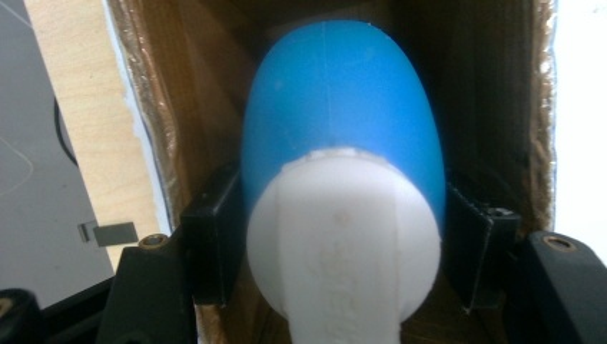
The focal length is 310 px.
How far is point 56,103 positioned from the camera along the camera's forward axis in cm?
99.7

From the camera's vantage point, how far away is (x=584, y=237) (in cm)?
22.9

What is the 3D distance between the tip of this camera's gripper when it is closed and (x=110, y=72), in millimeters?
257

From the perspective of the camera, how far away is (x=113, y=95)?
276 mm

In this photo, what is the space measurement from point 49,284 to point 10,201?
340 mm

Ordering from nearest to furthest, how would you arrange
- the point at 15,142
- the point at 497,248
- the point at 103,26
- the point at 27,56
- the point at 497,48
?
the point at 497,248
the point at 497,48
the point at 103,26
the point at 27,56
the point at 15,142

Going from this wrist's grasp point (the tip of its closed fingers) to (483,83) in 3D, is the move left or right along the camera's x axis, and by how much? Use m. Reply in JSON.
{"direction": "right", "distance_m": 0.052}

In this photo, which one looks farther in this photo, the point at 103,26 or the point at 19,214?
the point at 19,214

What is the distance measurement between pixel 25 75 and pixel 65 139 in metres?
0.24

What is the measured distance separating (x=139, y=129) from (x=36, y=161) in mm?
1091

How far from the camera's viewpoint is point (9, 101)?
1.03 m

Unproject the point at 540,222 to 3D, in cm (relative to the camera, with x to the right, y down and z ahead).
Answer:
(5.6, 1.2, 7.3)

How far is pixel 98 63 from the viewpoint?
0.27 meters

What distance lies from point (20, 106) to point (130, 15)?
1318 millimetres

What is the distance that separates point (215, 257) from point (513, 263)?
0.07 meters

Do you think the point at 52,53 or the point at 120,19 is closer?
the point at 120,19

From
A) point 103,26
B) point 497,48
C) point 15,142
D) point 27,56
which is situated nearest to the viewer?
point 497,48

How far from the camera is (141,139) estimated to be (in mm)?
281

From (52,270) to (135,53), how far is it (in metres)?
1.46

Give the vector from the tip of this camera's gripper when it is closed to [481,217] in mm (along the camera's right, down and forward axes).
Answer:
(31, 3, -43)

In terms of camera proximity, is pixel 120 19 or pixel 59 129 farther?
pixel 59 129

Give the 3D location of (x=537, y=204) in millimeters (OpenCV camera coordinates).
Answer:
(54, 7, 71)

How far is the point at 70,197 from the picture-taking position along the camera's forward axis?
1.07 m

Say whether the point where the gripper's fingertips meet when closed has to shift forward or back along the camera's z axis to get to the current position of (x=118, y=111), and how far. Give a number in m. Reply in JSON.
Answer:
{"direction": "forward", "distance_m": 0.166}

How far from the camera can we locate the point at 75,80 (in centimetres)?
27.9

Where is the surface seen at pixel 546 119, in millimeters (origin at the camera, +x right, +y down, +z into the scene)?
(62, -13, 79)

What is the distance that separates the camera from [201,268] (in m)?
0.07
